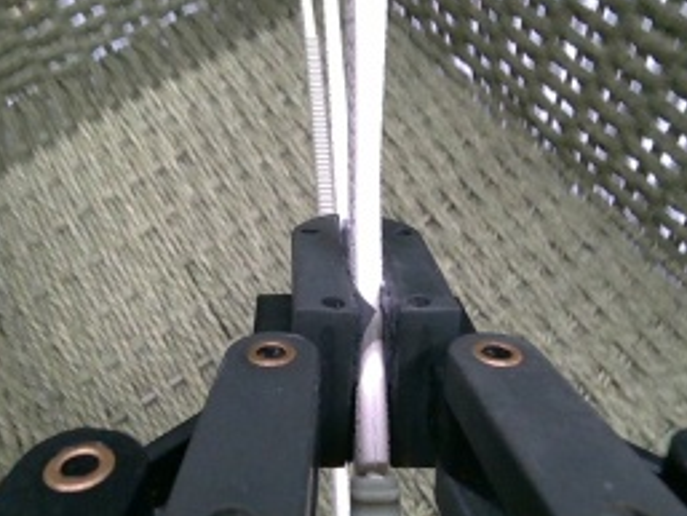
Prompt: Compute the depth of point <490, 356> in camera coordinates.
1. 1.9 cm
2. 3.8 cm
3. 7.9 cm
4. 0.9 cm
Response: 3.

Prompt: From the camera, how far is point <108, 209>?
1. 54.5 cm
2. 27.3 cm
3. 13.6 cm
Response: 2.

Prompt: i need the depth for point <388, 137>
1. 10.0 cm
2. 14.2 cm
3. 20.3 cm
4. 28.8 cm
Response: 4.

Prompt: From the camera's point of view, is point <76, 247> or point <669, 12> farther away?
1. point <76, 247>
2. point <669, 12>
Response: 1.

